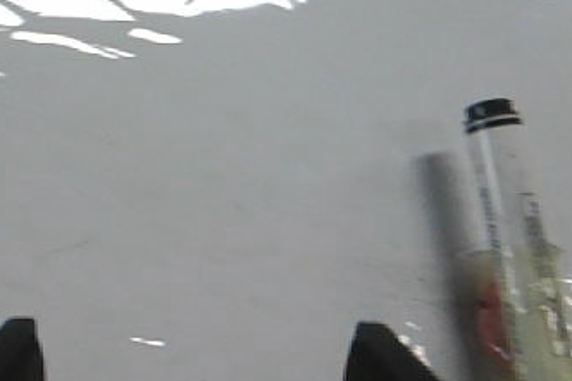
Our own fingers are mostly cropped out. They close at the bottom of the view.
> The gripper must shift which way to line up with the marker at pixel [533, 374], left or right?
Right
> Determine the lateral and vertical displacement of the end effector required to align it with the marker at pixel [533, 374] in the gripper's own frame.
Right by 9.2 cm, down by 7.0 cm
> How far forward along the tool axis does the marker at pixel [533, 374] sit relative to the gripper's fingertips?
9.6 cm
